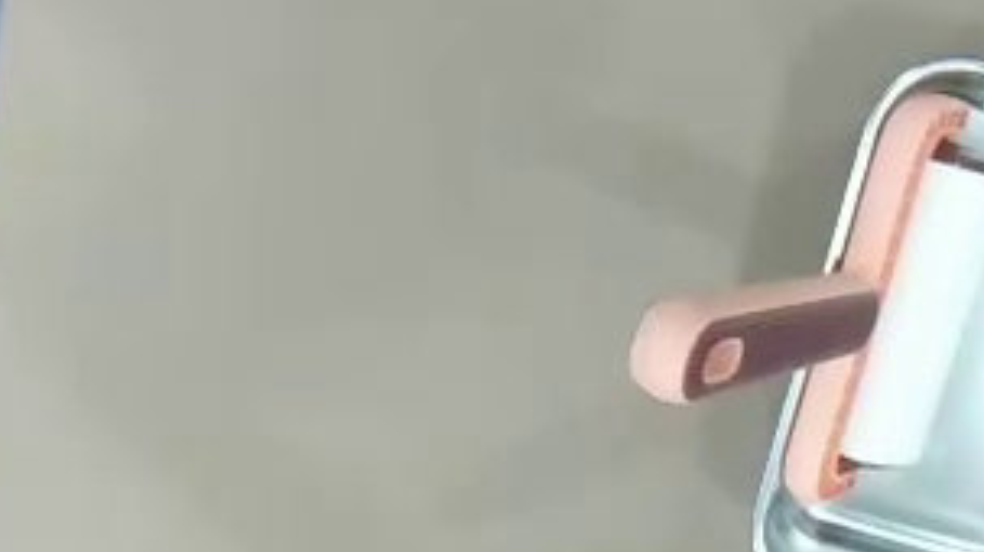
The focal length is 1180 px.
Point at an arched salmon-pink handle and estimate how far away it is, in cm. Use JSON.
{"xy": [696, 349], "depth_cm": 26.0}
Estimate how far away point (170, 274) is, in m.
0.450
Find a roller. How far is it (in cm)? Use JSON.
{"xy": [871, 326], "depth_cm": 34.1}
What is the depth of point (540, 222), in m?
0.421
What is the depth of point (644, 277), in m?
0.421
